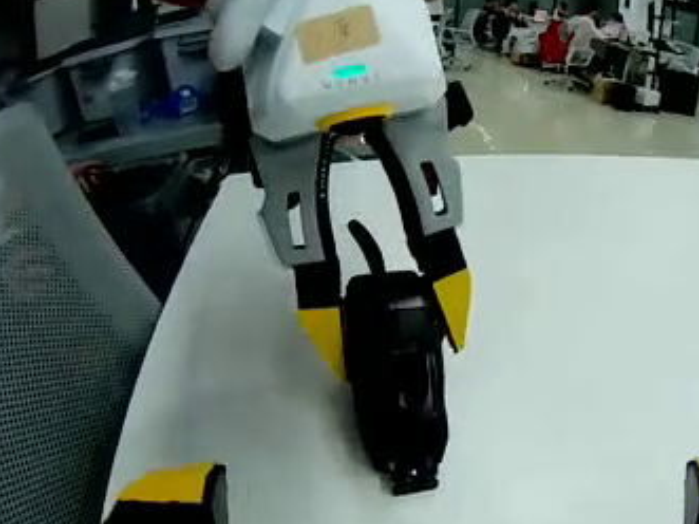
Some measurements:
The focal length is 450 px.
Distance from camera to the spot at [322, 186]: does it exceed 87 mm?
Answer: yes
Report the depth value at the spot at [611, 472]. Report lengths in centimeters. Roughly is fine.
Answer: The camera is 19 cm from the spot at [611, 472].
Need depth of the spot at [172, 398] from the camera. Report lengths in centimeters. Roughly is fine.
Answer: About 27 cm.
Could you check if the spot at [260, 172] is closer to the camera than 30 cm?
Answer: yes
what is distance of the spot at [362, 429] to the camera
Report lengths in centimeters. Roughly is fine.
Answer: 22 cm or so.
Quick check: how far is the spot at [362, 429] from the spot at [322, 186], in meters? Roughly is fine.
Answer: Around 0.12 m, point to point.
